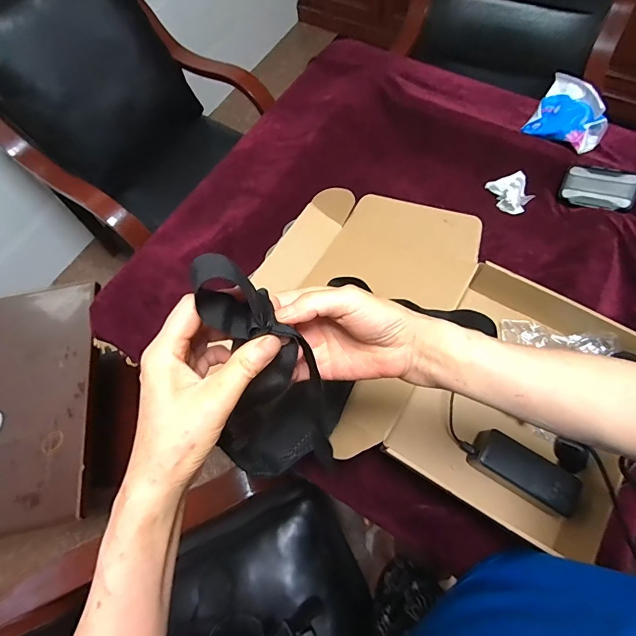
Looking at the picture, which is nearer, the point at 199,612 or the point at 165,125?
the point at 199,612

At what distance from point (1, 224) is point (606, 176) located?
2.61 metres

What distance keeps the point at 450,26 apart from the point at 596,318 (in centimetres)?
119.6

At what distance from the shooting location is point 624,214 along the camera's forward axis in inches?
28.08

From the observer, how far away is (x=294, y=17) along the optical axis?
2224 mm

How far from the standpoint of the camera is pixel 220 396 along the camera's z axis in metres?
0.26

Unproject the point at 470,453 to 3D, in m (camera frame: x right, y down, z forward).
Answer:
(0.221, 0.195, 0.557)

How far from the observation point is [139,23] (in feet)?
3.57

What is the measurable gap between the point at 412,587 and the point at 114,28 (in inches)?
58.51

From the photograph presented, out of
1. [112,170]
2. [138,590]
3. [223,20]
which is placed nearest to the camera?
[138,590]

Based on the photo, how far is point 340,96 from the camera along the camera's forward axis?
0.89m

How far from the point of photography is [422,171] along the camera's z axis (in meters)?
0.81

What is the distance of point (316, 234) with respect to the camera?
0.72m

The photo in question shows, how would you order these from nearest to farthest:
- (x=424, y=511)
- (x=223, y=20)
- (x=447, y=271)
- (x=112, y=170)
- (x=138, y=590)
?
(x=138, y=590) < (x=424, y=511) < (x=447, y=271) < (x=112, y=170) < (x=223, y=20)

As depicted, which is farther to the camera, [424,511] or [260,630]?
[260,630]

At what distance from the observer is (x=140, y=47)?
3.633 ft

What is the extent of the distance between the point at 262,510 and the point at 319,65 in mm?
1094

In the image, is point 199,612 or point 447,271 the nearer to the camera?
point 447,271

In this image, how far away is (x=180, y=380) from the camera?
26.0cm

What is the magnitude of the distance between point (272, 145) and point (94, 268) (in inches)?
49.15

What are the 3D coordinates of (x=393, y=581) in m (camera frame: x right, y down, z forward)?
(0.135, 0.469, 0.697)

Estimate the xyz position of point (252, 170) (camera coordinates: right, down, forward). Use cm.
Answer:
(-14.0, -31.8, 82.4)

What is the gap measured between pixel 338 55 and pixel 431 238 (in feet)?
2.17
